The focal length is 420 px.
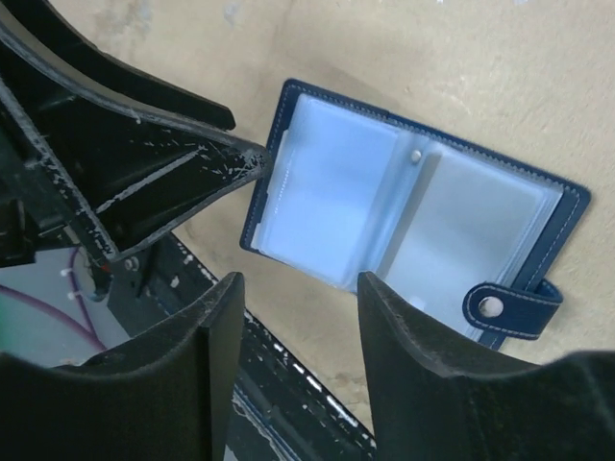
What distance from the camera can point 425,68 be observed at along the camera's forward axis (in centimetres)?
21.1

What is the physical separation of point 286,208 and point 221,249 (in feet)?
0.341

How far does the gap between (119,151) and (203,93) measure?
169 mm

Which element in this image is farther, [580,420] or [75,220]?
[75,220]

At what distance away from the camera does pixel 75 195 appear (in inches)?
6.00

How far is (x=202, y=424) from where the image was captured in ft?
0.273

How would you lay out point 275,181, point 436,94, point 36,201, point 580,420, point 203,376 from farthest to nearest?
1. point 275,181
2. point 436,94
3. point 36,201
4. point 203,376
5. point 580,420

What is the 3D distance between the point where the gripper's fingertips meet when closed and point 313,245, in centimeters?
9.0

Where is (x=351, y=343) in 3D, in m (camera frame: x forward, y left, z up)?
(0.257, -0.027, -0.070)

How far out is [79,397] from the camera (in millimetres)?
44

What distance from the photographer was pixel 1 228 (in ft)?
1.037

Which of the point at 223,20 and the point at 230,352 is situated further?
the point at 223,20

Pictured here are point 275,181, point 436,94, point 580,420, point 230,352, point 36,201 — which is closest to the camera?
point 580,420

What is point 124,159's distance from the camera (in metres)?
0.165

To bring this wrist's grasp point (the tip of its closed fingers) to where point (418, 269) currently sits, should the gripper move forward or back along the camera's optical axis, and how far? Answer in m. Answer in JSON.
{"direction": "forward", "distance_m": 0.063}

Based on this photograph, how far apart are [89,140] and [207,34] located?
0.611 ft

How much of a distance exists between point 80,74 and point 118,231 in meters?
0.062

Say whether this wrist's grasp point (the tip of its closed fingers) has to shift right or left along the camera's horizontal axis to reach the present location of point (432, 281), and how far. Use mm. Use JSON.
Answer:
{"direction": "right", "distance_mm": 65}

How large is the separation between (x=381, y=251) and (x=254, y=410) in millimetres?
171

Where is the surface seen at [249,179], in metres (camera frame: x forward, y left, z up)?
(0.193, 0.027, 0.024)

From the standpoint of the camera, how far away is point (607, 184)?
6.68 inches

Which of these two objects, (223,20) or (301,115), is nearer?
(301,115)

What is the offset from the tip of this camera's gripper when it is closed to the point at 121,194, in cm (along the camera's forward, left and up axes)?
(1.9, 7.3, 3.2)

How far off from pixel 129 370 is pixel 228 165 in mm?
133

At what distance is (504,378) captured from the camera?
0.140 ft

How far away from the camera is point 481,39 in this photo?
0.634ft

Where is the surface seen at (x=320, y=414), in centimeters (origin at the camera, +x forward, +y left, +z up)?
(27.4, -0.8, -12.2)
